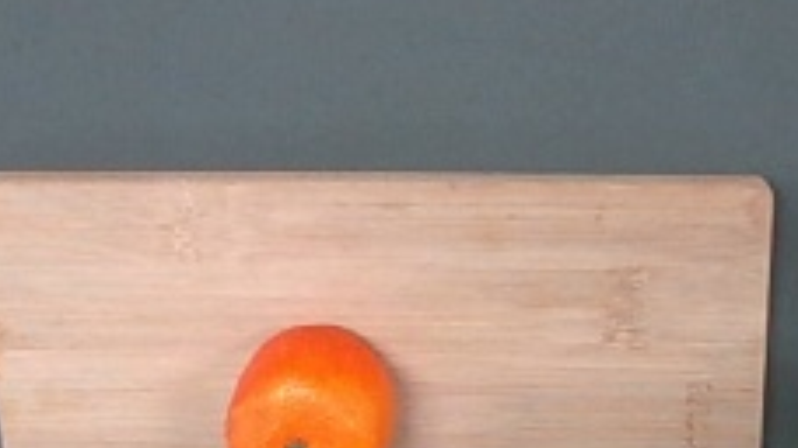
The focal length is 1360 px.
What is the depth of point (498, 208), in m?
0.552
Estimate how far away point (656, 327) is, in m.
0.560
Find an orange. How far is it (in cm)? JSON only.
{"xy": [309, 411], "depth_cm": 51.8}
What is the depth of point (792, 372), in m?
0.573
